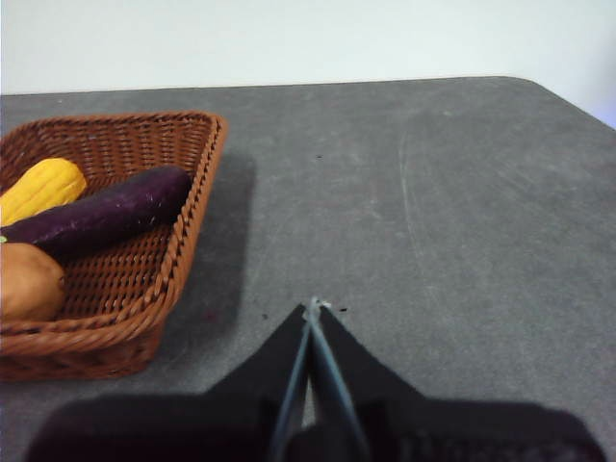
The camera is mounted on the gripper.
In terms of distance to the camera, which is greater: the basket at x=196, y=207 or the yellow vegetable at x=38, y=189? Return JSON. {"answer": "yellow vegetable"}
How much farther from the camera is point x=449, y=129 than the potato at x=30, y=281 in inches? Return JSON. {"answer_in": 12.9}
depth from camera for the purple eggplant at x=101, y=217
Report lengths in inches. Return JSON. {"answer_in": 12.0}
